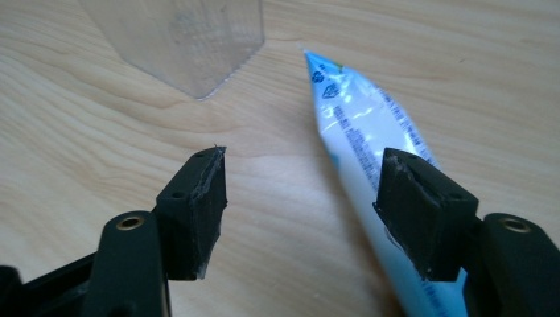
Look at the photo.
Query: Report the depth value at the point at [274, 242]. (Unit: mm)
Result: 154 mm.
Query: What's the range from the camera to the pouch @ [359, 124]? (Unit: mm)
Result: 150 mm.
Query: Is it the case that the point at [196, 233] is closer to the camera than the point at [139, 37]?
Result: Yes.
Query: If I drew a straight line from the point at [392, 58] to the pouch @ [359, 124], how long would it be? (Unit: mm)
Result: 98 mm.
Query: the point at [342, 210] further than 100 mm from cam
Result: Yes.
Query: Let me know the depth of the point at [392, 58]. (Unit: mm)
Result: 216 mm.
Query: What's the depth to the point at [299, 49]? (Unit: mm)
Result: 230 mm.
